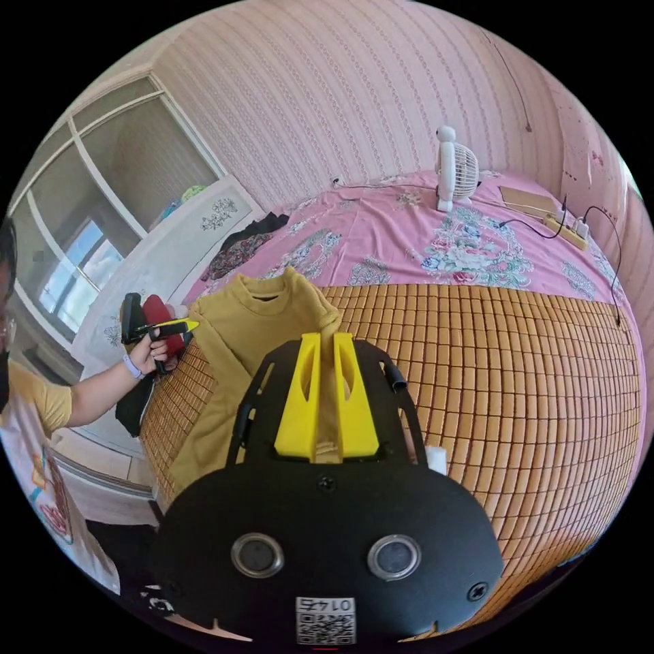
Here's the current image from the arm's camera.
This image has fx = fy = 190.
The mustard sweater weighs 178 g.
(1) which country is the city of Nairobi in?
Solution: Kenya
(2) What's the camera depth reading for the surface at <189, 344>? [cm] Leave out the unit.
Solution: 74.2
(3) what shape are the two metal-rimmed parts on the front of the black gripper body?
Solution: They're both round.
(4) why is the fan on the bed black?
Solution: It isn't, the fan is white.
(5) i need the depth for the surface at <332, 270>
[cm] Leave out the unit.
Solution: 58.8
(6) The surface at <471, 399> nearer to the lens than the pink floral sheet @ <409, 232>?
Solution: Yes
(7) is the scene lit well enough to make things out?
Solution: Yes, it's evenly and brightly lit, and most things are easy to make out.
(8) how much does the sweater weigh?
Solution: 178 g
